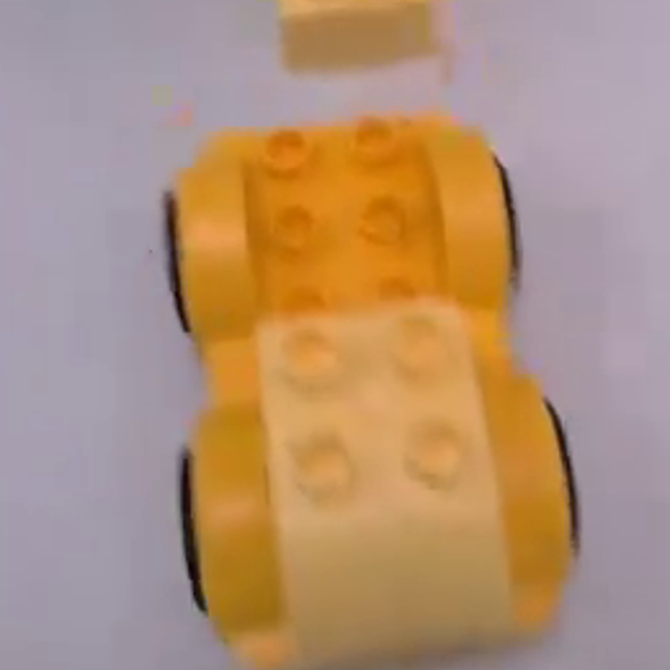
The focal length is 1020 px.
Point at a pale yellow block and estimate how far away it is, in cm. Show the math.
Position in the image: (374, 411)
Opposite edges: (358, 313), (407, 655)
Size in pixels = sqrt((407 - 358)^2 + (655 - 313)^2) = 345 px
True size ≈ 5.0 cm
Depth = focal length * true size / size in pixels = 1020 * 5.0 / 345 = 14.8 cm
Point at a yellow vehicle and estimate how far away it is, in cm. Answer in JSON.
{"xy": [380, 496], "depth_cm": 14.3}
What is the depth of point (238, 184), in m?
0.18
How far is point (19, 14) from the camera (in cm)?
22.9
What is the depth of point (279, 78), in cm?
22.3
